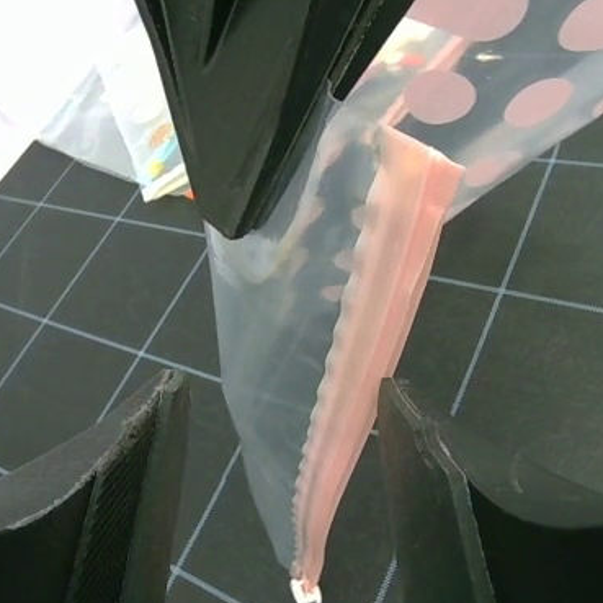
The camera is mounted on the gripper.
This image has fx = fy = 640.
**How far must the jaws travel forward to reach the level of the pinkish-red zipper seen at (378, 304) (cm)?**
1.0 cm

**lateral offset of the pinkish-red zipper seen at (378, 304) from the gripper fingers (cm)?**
right 2.1 cm

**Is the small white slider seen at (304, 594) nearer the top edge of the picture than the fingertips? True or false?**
false

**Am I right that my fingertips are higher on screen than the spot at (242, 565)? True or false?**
true

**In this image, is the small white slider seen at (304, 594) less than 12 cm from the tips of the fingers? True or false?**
false

